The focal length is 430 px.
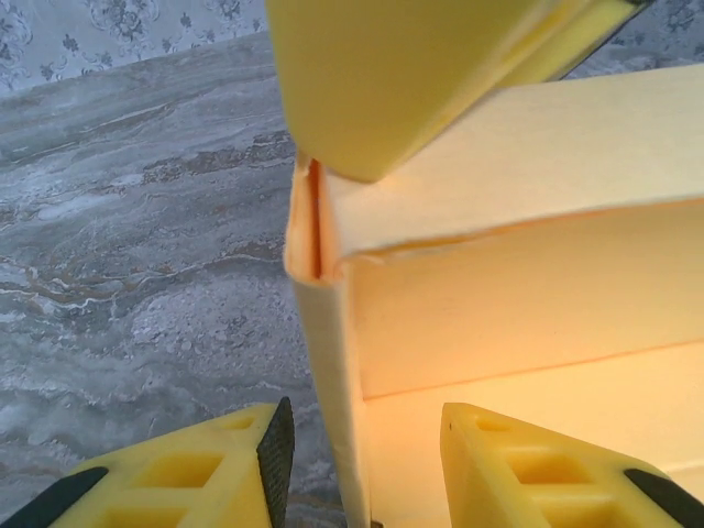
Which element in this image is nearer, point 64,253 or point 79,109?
point 64,253

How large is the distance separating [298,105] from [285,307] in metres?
0.127

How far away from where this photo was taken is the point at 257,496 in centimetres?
6.9

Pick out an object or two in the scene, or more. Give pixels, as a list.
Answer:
- upright side wall (328, 363)

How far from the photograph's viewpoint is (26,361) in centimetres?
15.5

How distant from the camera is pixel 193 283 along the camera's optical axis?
186 millimetres

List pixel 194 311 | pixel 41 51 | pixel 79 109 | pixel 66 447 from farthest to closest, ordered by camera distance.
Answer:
pixel 41 51, pixel 79 109, pixel 194 311, pixel 66 447

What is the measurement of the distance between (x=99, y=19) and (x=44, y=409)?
0.394m

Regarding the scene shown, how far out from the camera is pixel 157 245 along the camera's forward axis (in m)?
0.204

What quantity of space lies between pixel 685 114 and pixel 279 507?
0.100 m

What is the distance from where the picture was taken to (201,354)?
15.9 cm

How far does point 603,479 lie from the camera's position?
0.060 meters

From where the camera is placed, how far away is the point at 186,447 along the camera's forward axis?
0.071m

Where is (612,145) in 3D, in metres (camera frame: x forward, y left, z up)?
(0.064, -0.038, 0.018)

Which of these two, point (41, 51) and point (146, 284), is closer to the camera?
point (146, 284)

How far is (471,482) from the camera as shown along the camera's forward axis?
69mm

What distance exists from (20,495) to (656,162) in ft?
0.564

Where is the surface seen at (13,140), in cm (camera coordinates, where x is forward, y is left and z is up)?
(27.9, 22.5, 8.1)
